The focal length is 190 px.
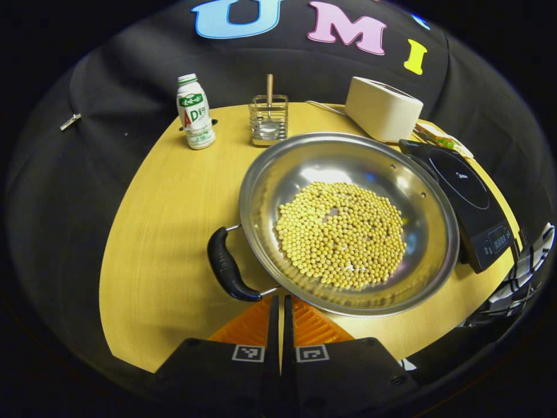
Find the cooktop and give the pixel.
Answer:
[464, 200]

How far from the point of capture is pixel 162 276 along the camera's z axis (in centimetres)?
19.1

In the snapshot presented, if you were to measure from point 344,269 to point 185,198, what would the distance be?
262 millimetres

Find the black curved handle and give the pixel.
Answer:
(227,265)

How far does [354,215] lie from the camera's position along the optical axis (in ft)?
0.804

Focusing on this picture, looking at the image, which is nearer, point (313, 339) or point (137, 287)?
point (313, 339)

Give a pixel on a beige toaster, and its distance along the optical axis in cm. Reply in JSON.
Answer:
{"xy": [383, 107], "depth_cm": 32.5}

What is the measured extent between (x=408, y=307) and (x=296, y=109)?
626 millimetres

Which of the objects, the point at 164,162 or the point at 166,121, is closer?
the point at 164,162

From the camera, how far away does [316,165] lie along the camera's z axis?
27.7cm

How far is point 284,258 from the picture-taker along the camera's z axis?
0.204 meters

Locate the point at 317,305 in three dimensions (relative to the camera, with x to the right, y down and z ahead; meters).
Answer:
(0.029, 0.081, 0.118)

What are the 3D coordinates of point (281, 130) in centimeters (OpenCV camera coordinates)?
(0.6, -17.9, 34.6)

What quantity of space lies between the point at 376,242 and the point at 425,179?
14.7 cm

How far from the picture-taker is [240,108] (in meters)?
0.535

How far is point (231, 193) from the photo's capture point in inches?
11.26

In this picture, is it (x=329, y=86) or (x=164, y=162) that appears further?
(x=329, y=86)

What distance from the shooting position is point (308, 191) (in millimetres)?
266

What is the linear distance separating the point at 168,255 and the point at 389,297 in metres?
0.275

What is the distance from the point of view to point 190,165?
13.06 inches

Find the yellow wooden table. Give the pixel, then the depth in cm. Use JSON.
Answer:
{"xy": [165, 232], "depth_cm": 23.4}
